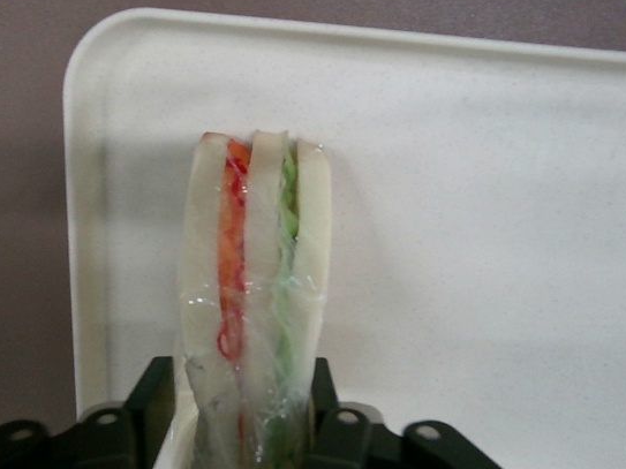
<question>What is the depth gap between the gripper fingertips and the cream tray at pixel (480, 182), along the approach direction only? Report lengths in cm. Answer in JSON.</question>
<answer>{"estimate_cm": 2.2}</answer>
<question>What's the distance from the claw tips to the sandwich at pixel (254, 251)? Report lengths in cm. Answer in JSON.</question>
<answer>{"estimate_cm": 5.3}</answer>
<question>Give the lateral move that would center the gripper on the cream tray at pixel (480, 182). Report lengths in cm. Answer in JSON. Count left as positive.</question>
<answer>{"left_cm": -9.2}</answer>
